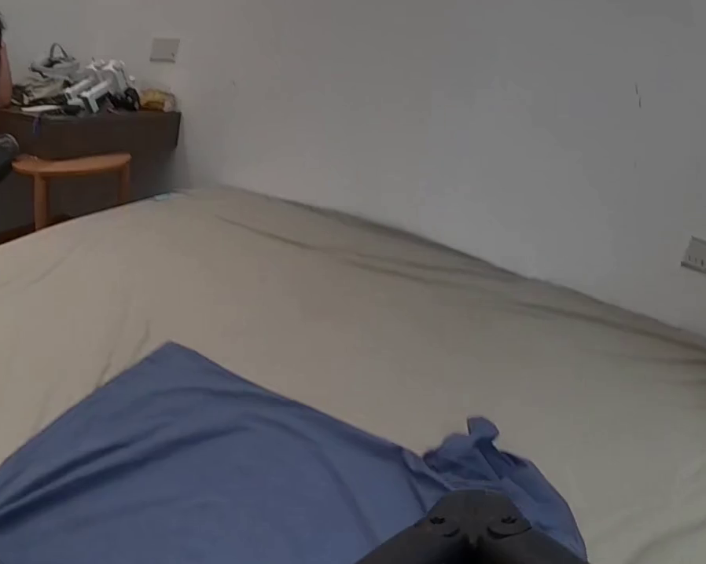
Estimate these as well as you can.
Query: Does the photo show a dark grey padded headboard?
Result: nope
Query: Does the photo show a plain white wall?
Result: yep
